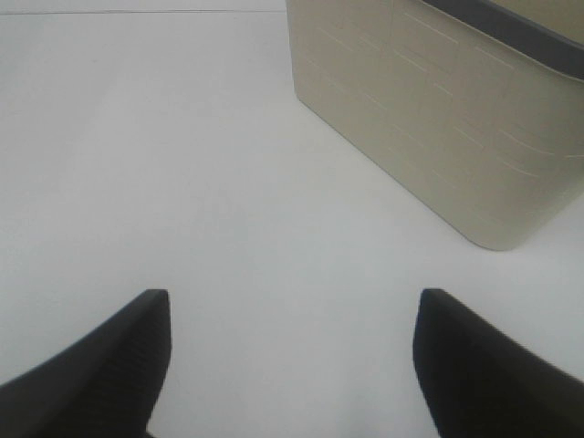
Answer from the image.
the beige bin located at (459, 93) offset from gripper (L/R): 12.7 cm to the right.
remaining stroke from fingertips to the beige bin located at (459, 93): 23.7 cm.
